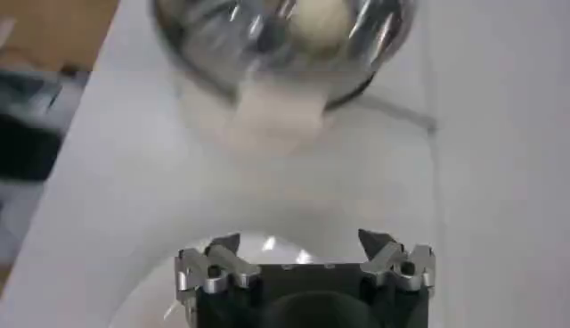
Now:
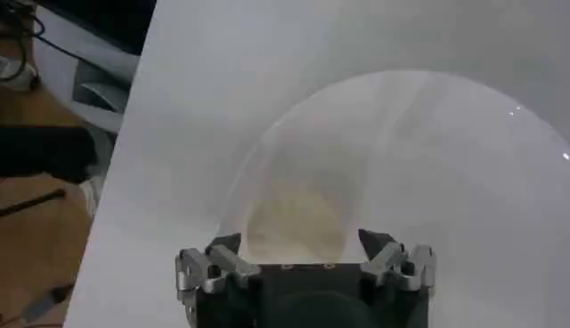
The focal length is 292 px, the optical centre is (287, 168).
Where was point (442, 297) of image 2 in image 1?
out of view
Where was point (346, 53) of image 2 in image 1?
[192, 221]
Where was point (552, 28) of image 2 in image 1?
[312, 197]
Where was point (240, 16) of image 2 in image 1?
[114, 200]
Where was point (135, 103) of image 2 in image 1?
[16, 277]
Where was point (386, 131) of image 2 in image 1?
hidden
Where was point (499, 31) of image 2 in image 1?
[284, 200]
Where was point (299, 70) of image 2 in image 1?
[159, 237]
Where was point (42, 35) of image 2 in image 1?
out of view
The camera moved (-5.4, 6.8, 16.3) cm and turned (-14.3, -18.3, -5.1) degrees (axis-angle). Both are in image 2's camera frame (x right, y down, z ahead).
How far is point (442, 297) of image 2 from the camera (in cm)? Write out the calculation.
Match in image 1: out of view, so can't triangulate
Depth ≈ 23.7 cm
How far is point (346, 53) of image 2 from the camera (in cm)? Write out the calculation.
Match in image 1: (192, 221)
Lens distortion: small
With the camera's turn undone = (192, 221) rotated by (14.3, 18.3, 5.1) degrees = (288, 142)
Parallax in y = 142 - 53 = 89 px
Pixels from centre = 142 - 168 = -26 px
Depth = (focal length × move down - pixels from centre × move ahead) / parallax = (292 × 6.8 - (-26) × 16.3) / 89 = (1985.6 - (-423.8)) / 89 = 2409.4 / 89 = 27.1 cm
